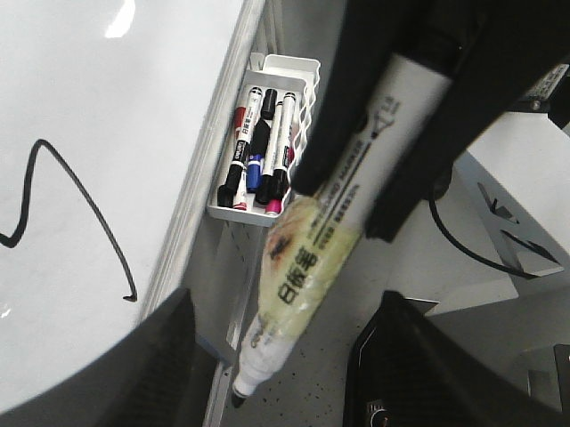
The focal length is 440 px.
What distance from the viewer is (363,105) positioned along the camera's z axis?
0.337 ft

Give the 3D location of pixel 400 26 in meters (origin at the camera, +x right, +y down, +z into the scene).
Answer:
(0.025, -0.037, 0.095)

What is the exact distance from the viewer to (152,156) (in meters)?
0.290

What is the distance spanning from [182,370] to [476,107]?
0.089 metres

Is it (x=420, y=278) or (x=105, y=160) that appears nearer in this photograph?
(x=105, y=160)

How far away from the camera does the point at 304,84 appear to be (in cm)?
54.3

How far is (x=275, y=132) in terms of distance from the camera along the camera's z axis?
514 mm

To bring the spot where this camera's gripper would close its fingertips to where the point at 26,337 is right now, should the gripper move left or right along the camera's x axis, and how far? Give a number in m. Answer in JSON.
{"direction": "left", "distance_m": 0.127}

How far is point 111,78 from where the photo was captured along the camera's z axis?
283mm

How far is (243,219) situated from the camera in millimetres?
464

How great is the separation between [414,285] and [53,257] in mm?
1009

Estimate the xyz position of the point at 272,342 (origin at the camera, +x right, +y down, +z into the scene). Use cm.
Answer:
(-0.4, 4.4, 13.2)

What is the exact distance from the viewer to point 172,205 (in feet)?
0.954

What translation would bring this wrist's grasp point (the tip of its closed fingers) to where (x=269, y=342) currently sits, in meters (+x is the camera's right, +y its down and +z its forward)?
(-0.004, 0.011, 0.016)

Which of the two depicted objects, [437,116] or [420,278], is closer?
[437,116]

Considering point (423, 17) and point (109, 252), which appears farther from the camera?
point (109, 252)

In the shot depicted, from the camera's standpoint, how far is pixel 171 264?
10.85 inches

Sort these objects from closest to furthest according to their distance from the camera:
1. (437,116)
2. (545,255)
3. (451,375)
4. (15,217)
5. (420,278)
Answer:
(451,375)
(437,116)
(15,217)
(545,255)
(420,278)

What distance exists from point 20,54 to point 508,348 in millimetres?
594

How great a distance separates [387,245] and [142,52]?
970 millimetres

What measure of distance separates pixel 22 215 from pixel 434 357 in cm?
22.1

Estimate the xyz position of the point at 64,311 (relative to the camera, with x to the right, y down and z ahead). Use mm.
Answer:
(-116, 61, 232)

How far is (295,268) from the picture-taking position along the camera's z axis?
12.1 cm

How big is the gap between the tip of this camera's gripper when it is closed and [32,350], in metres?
0.166

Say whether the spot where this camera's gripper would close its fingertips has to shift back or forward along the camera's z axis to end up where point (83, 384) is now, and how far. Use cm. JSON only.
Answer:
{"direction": "back", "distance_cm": 4.7}

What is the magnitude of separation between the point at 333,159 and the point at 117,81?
0.226m

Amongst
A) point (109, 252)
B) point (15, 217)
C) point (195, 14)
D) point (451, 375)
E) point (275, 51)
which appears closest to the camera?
point (451, 375)
